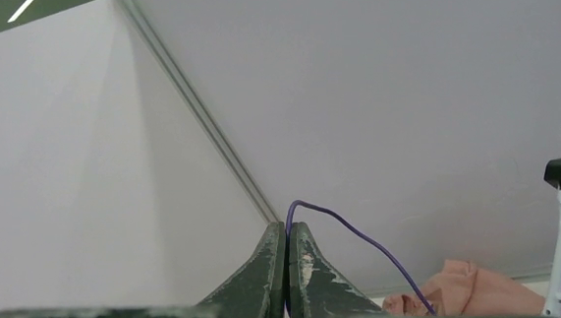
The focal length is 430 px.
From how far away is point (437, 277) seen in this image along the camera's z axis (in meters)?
0.905

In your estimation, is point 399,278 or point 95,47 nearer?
point 95,47

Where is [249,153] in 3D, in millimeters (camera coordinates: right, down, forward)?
(-80, -14, 1091)

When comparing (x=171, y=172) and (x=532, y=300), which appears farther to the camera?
(x=171, y=172)

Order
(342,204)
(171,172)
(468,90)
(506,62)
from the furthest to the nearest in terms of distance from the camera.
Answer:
1. (342,204)
2. (171,172)
3. (468,90)
4. (506,62)

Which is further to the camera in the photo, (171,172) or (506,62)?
(171,172)

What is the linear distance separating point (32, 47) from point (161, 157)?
0.317 meters

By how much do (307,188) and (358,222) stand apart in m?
0.154

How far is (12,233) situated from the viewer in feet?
2.214

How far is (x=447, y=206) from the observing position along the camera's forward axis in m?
0.939

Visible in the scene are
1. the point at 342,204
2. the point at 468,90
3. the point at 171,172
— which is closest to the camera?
the point at 468,90

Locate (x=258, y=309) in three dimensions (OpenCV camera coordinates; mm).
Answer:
(-4, 27, 74)

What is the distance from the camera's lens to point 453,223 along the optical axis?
95.5 cm

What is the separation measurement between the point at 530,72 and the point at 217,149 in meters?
0.712

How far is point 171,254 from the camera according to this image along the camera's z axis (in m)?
0.894

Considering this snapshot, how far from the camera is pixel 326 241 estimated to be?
1125 millimetres

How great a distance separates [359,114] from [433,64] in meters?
0.187

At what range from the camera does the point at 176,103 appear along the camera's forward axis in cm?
102.9

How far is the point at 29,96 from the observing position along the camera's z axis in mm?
763

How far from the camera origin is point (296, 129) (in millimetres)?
997

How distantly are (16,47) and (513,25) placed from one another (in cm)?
86.6

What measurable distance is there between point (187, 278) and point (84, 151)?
33.2cm

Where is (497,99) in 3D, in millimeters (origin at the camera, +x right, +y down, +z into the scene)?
(407, -110, 784)
